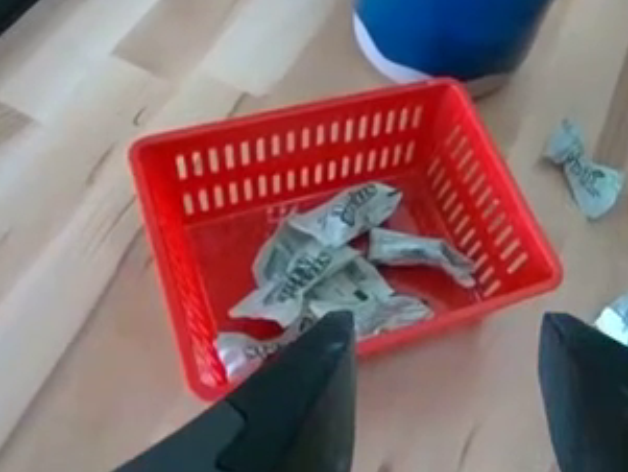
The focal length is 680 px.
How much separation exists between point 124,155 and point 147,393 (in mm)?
121

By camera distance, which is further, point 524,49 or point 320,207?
point 524,49

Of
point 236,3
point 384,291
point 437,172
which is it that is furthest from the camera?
point 236,3

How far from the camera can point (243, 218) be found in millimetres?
331

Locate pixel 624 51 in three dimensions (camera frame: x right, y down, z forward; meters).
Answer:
(0.199, -0.118, 0.410)

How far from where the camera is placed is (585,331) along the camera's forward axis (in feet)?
0.308

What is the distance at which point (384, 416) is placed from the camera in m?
0.292

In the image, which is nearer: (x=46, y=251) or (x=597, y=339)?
(x=597, y=339)

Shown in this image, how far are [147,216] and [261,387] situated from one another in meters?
0.197

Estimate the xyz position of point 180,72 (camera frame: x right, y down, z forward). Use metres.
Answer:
(-0.071, -0.089, 0.373)

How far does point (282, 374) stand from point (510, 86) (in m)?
0.344

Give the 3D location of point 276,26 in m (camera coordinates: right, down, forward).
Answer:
(-0.021, -0.122, 0.395)

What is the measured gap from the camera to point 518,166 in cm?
36.1

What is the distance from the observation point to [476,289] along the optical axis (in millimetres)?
316

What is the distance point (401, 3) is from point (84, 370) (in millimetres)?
223

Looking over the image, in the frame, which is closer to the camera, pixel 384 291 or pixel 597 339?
pixel 597 339

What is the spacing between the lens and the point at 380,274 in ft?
1.055

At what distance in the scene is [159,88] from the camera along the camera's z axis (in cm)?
36.6

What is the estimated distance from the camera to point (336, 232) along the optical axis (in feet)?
1.011

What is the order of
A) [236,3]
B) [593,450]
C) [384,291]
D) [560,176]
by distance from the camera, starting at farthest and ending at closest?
[236,3] → [560,176] → [384,291] → [593,450]

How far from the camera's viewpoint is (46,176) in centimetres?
33.7

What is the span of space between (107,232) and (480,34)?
203 mm

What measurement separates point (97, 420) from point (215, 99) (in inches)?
6.78
